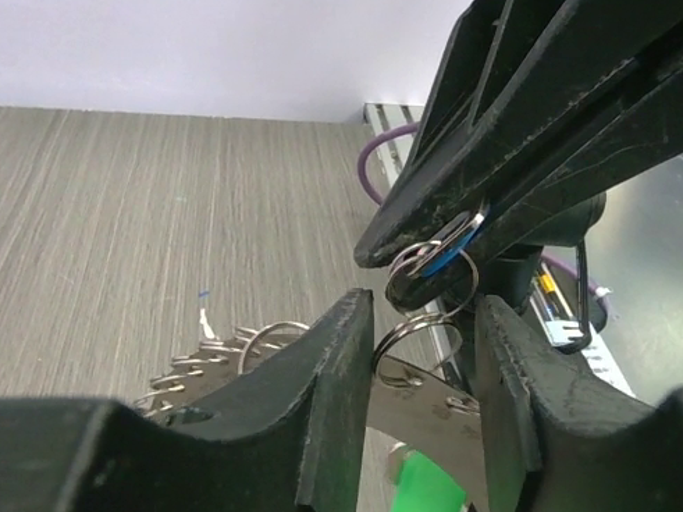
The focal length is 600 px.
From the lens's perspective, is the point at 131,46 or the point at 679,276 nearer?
the point at 679,276

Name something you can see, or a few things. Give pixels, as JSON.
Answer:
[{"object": "small split ring", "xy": [413, 344]}]

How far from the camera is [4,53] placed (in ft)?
1.967

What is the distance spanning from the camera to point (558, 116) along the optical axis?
0.111 metres

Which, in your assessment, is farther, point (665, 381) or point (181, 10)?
point (181, 10)

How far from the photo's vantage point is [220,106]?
2.140 ft

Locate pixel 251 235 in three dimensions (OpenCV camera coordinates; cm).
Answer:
(-6.9, -1.6, 49.0)

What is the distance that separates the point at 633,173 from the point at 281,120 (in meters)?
0.551

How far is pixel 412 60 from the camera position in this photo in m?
0.644

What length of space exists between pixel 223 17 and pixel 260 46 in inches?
1.75

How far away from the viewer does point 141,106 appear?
645 mm

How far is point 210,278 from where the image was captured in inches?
17.74

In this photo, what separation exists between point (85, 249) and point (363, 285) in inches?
7.94

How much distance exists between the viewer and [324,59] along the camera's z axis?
2.074ft

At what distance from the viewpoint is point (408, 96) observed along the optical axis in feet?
2.206

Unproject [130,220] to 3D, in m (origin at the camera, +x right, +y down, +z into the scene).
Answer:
(-0.160, -0.028, 0.492)

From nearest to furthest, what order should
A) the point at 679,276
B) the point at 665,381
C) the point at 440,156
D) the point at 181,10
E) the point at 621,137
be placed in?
the point at 621,137 < the point at 440,156 < the point at 665,381 < the point at 679,276 < the point at 181,10

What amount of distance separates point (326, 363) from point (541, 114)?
6.2cm
